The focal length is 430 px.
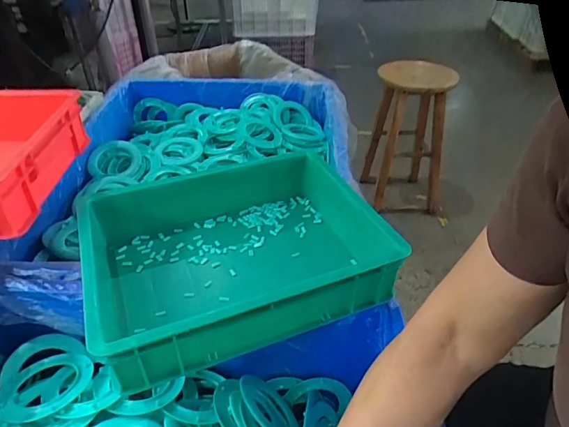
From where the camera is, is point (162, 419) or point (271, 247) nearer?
point (162, 419)

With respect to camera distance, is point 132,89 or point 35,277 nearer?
point 35,277

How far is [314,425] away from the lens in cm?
60.6

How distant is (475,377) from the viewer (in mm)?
382

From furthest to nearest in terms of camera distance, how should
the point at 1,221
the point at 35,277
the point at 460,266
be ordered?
1. the point at 35,277
2. the point at 1,221
3. the point at 460,266

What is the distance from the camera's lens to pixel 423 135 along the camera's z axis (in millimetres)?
1746

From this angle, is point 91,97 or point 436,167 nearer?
point 91,97

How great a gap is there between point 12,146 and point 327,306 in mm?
570

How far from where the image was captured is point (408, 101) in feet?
5.164

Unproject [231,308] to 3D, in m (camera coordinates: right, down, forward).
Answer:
(-0.051, 0.092, 0.417)

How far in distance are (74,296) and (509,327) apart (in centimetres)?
47.9

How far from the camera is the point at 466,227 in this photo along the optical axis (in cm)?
171.6

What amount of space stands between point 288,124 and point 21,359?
2.610 ft

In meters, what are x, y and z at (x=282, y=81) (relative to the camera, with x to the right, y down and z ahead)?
(-0.005, -0.358, 1.165)

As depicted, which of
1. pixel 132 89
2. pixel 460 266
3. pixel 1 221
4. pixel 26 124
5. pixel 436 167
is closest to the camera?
pixel 460 266

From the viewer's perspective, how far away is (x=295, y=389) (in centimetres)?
61.7

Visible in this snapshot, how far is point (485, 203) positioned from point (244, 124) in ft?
3.739

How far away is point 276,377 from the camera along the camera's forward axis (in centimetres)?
61.7

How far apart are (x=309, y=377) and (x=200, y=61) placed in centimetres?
131.5

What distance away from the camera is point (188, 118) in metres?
1.081

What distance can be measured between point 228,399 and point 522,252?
0.395 meters

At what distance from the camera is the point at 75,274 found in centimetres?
55.7

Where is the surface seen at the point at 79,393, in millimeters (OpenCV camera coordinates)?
(-248, 217, 519)
